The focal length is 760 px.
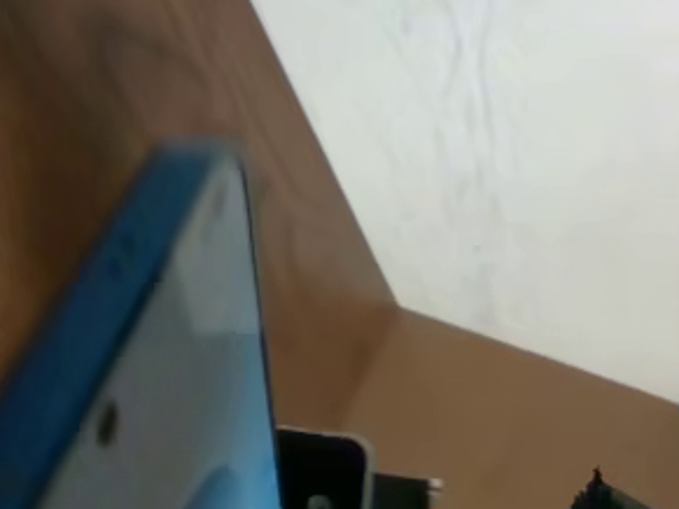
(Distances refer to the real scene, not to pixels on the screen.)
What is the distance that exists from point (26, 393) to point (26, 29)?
1.121ft

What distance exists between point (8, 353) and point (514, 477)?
0.66m

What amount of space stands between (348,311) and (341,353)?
2.21 inches

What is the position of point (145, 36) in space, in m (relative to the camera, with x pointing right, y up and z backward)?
(-0.114, 0.128, -0.432)

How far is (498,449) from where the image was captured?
36.36 inches

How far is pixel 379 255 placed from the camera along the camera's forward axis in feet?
2.94

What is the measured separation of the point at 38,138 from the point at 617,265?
18.53 inches

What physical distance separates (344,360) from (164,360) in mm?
863

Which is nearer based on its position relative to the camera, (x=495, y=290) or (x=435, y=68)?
(x=435, y=68)

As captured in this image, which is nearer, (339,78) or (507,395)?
(339,78)

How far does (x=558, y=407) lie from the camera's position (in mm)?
925

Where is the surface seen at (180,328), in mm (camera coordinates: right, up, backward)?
(-16, -7, -75)

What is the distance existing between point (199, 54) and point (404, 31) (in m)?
0.13

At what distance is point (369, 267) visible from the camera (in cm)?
90.5

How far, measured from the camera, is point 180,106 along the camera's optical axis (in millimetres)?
484

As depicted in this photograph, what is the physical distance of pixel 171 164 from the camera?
0.08 m

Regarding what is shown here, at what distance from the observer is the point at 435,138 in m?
0.59

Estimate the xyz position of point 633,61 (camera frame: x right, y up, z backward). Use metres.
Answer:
(0.152, 0.101, -0.420)

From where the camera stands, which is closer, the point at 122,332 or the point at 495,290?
the point at 122,332

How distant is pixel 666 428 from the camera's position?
88.6cm

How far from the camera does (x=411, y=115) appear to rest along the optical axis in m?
0.57

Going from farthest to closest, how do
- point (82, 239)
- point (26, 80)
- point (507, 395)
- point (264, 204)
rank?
point (507, 395) > point (264, 204) > point (82, 239) > point (26, 80)

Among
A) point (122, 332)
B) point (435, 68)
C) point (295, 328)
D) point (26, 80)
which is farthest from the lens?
point (295, 328)
